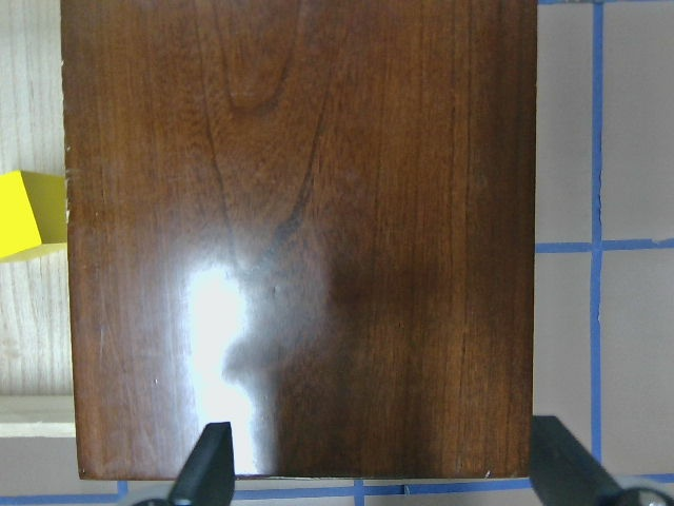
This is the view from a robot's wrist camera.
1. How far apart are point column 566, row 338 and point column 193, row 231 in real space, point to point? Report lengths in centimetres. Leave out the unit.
39.1
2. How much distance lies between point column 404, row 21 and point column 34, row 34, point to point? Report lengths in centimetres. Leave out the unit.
27.4
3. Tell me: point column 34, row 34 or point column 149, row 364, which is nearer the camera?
point column 149, row 364
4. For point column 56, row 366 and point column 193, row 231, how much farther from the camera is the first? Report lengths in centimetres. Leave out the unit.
9.7
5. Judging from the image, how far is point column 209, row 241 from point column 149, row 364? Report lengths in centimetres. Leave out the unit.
7.7
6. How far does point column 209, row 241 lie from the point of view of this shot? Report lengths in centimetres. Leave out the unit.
26.8
